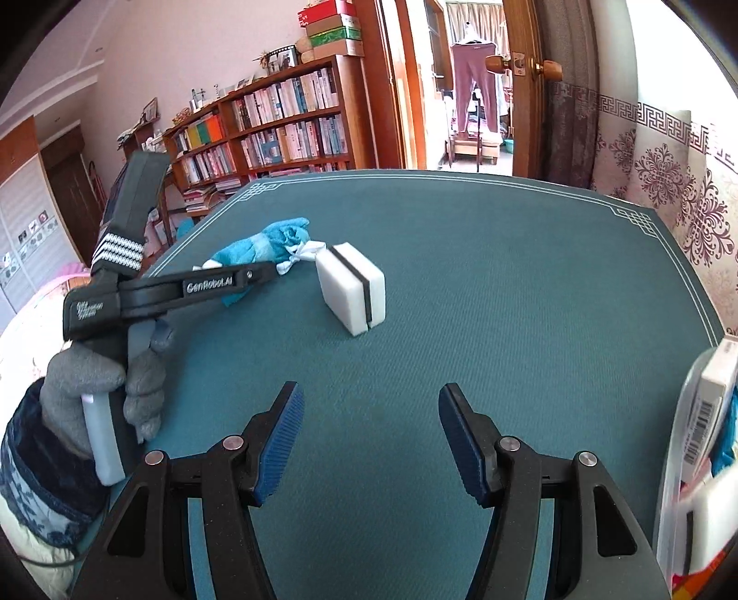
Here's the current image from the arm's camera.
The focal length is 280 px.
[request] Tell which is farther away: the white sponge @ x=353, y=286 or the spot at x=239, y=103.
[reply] spot at x=239, y=103
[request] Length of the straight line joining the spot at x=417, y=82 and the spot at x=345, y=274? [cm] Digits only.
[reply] 246
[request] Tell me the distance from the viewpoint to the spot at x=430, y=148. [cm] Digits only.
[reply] 238
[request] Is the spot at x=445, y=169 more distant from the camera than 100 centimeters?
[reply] Yes.
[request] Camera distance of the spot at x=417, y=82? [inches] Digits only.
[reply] 68
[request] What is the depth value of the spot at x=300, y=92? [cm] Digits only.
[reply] 106
